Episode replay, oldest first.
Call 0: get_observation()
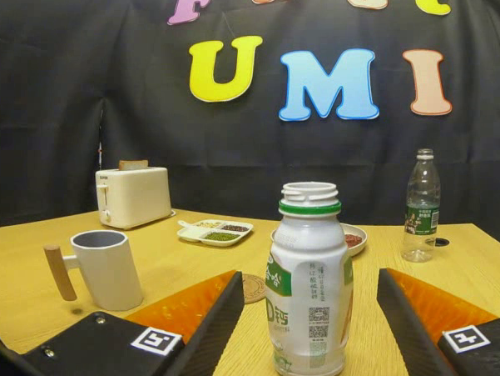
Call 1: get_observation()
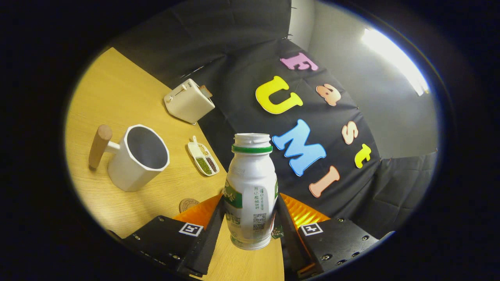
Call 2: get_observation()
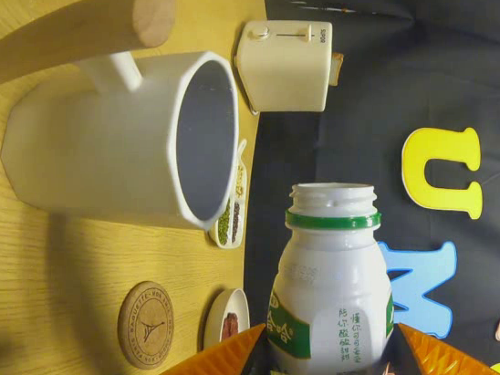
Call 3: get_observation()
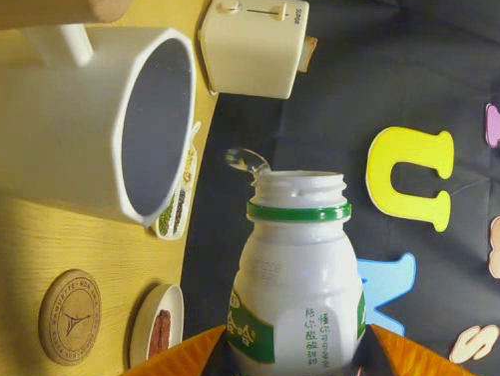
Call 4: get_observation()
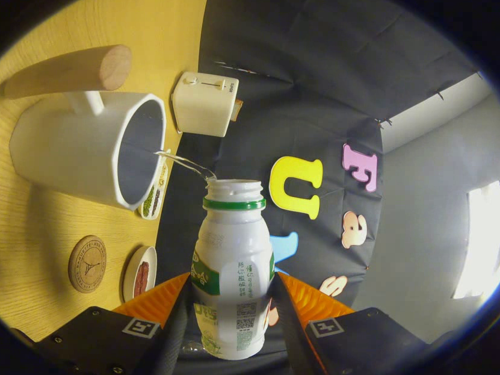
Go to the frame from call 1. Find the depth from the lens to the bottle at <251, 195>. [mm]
The bottle at <251, 195> sits about 106 millimeters away.

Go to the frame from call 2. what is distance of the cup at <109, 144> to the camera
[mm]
It's roughly 101 millimeters from the lens.

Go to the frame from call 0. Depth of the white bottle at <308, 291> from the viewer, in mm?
The white bottle at <308, 291> sits about 153 millimeters away.

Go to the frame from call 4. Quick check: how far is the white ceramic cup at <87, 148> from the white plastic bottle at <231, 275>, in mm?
They're about 108 millimeters apart.

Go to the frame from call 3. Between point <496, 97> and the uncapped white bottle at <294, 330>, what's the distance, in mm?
About 1166 millimeters, straight-line.

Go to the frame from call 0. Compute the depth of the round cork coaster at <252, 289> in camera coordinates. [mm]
About 349 millimeters from the camera.

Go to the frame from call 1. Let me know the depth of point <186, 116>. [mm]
It's about 514 millimeters away.

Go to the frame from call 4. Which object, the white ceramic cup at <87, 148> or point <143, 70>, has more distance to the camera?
Farther: point <143, 70>

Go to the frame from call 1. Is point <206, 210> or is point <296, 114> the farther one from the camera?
I think point <296, 114>.

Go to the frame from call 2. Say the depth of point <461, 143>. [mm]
733 millimeters.

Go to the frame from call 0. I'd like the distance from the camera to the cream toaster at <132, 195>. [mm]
685 millimeters from the camera.

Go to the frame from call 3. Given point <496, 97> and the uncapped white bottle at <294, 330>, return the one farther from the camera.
Point <496, 97>, I'd say.

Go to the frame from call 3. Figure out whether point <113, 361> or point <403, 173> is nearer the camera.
Point <113, 361> is the nearer one.

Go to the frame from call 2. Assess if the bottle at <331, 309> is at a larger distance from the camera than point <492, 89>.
no

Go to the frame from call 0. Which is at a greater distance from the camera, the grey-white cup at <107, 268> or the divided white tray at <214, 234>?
Farther: the divided white tray

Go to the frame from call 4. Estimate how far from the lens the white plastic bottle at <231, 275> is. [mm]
Roughly 101 millimeters from the viewpoint.

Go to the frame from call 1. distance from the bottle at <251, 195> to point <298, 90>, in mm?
Estimated: 926 millimeters.

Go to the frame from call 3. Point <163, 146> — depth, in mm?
It's roughly 148 millimeters from the lens.

